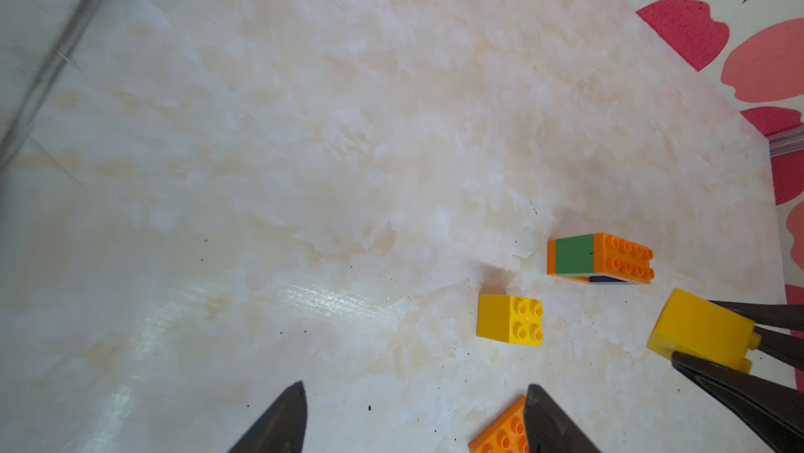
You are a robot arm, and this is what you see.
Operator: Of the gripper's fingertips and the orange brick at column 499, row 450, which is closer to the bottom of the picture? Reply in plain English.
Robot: The orange brick at column 499, row 450 is nearer the bottom of the picture than the gripper's fingertips.
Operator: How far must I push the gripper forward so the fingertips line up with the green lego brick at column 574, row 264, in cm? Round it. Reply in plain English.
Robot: Moving straight along its axis, the tool tip reaches the level of the green lego brick at column 574, row 264 after 17 cm.
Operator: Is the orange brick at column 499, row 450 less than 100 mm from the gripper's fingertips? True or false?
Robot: False
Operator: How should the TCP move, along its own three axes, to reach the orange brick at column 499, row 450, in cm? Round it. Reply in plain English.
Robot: Using the gripper's own axes, the move from the fingertips to the orange brick at column 499, row 450 is 6 cm right, 17 cm down and 8 cm forward.
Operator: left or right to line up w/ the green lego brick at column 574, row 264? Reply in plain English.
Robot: With respect to the fingers, the green lego brick at column 574, row 264 is located on the right.
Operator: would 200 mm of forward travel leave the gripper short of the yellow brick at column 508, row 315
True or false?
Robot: False
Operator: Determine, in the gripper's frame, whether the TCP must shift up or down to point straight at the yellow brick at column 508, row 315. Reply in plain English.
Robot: To aim directly at the yellow brick at column 508, row 315, the end effector must shift, in its own frame, down.
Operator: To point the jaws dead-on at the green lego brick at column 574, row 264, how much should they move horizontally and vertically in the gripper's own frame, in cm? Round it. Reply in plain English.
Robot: The in-plane displacement from the gripper axis to the green lego brick at column 574, row 264 amounts to 14 cm right and 7 cm down.
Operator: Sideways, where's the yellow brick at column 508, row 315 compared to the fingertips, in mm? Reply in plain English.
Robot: Laterally, the yellow brick at column 508, row 315 lies away from the gripper tips by 68 mm right.
